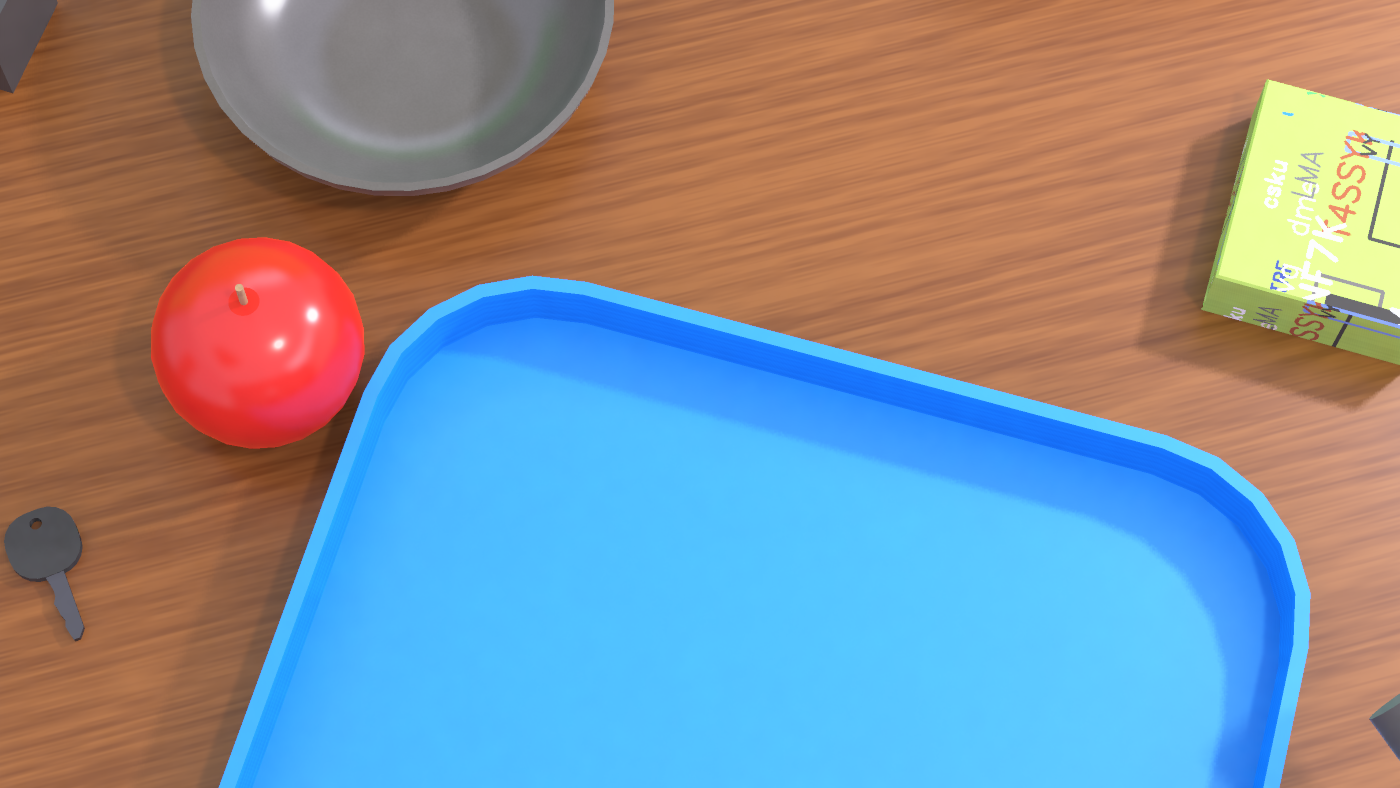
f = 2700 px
- Please tell me the depth of the key @ (48,557) as seen from the camera.
(a) 165.9 cm
(b) 86.5 cm
- b
- i need the depth for the point at (403,560)
(a) 86.6 cm
(b) 24.9 cm
(c) 161.4 cm
(d) 46.4 cm
- a
- I'd like to know the distance between the point at (975,395) and the key @ (48,557).
(a) 14.7 cm
(b) 30.1 cm
- b
